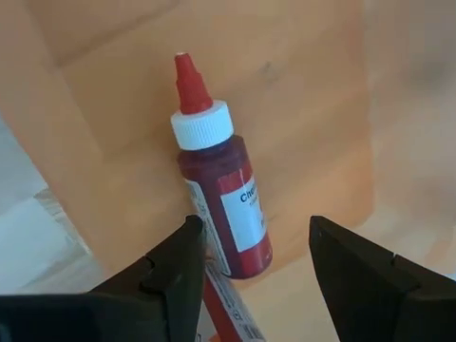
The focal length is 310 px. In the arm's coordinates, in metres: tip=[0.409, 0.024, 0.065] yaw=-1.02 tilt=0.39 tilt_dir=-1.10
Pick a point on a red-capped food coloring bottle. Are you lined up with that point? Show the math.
Red-capped food coloring bottle: at (213, 156)
Where the gripper would land: (218, 182)
Gap right in the image ≈ -0.002 m
Gap up in the image ≈ 0.013 m
Image right, in the arm's axes = (cos(yaw), sin(yaw)) = (cos(-1.02), sin(-1.02)) = (0.523, -0.852)
Image up, in the arm's axes = (-sin(yaw), cos(yaw)) = (0.852, 0.523)
Move = gap right · image right + gap up · image up = -0.002 · (0.523, -0.852) + 0.013 · (0.852, 0.523) = (0.010, 0.009) m
New position = tip + move = (0.409, 0.024) + (0.010, 0.009) = (0.419, 0.033) m
Distance to move = √(0.010² + 0.009²) = 0.013 m
Lined up (within 0.02 m)? 0.013 < 0.02, so yes
